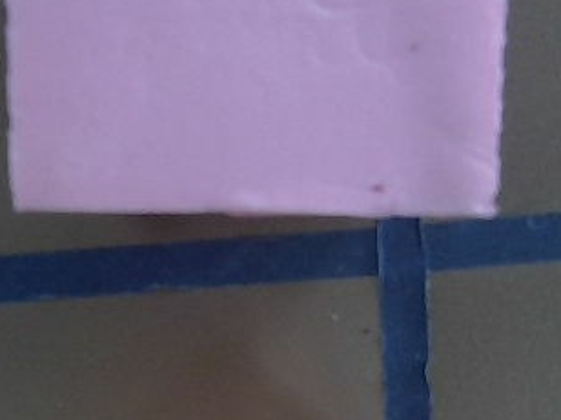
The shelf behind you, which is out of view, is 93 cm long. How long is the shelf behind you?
93 cm

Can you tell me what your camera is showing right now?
A pink, foam-like rectangular piece sits at the top of the view over a grayish-brown surface marked with crossing strips of blue tape.

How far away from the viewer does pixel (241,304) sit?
17.0 centimetres

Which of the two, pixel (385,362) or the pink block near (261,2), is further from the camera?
pixel (385,362)

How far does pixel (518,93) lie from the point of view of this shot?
17.3 centimetres

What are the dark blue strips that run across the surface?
They look like strips of tape stuck to the surface.

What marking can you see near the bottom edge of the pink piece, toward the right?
A small dark reddish spot

